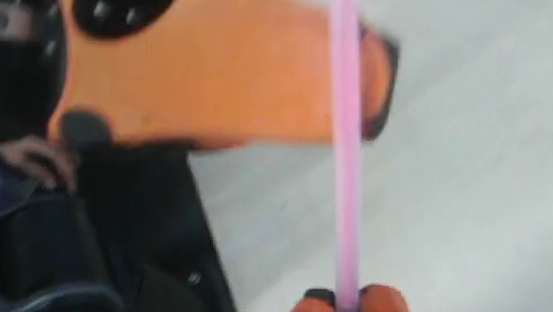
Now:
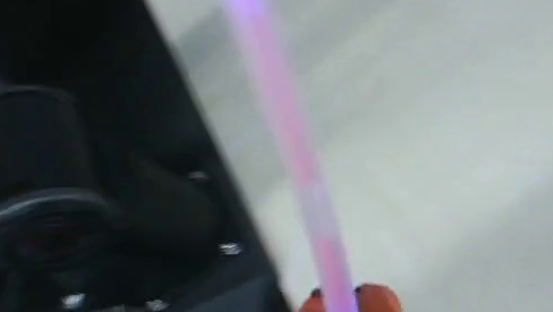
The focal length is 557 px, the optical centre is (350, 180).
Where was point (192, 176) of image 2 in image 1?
[189, 279]
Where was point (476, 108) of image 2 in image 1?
[450, 227]
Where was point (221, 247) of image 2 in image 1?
out of view
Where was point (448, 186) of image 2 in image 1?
[423, 298]
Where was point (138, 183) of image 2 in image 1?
[143, 286]
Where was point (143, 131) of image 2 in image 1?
[148, 233]
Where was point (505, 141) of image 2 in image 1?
[475, 258]
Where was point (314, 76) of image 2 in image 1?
[308, 190]
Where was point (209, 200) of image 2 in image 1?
[204, 302]
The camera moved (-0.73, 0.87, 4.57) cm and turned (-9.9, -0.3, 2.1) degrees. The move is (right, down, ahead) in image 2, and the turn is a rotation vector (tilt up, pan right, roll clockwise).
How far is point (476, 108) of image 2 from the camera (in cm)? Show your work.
Same point in image 1: (450, 227)
Lens distortion: small
Corrected for the turn = (450, 227) rotated by (9.9, 0.3, -2.1) degrees = (453, 127)
Parallax in x = 453 - 476 = -23 px
Pixels from centre = 453 - 350 = 103 px
Depth = (focal length * move right - pixels from centre * move ahead) / parallax = (557 * (-0.73) - 103 * 4.57) / (-23) = (-406.61 - 470.71) / (-23) = -877.32 / (-23) = 38.1 cm
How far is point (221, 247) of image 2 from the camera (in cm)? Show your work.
Same point in image 1: out of view, so can't triangulate
Depth ~ 41.4 cm
